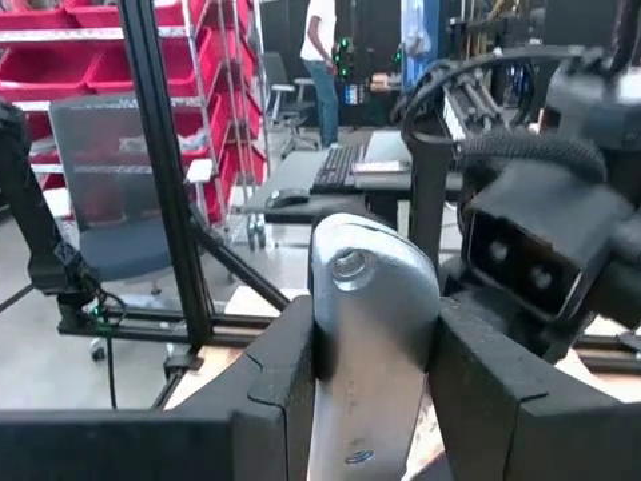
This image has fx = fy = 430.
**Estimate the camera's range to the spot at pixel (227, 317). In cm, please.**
~77.9 centimetres.

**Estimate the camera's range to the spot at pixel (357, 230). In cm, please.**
~8.9 centimetres.

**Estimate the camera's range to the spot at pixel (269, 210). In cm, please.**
~117.8 centimetres.

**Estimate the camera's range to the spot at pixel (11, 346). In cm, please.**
~206.2 centimetres.

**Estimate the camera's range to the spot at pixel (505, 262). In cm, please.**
~17.5 centimetres.

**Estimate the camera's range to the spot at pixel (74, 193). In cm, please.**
~185.8 centimetres.

